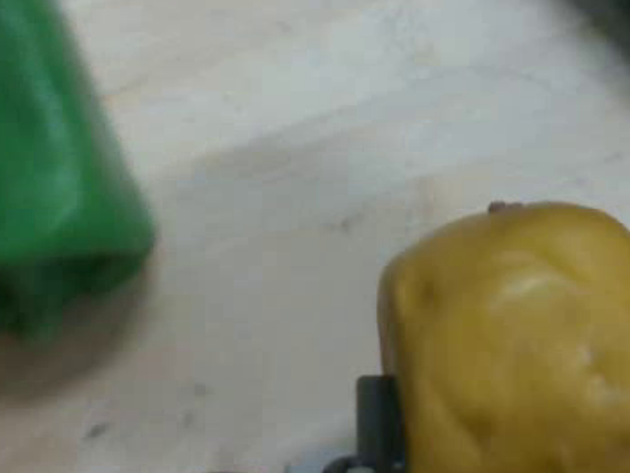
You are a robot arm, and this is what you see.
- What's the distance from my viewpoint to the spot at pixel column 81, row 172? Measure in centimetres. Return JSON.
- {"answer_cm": 21.7}
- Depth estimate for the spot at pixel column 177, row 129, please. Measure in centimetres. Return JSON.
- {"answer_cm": 28.5}
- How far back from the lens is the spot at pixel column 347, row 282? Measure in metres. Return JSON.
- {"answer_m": 0.283}
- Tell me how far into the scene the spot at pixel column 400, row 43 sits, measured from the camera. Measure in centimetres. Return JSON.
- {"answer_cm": 28.9}
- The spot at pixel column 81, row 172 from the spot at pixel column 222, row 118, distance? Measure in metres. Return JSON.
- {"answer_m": 0.074}
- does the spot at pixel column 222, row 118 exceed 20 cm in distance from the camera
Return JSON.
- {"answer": true}
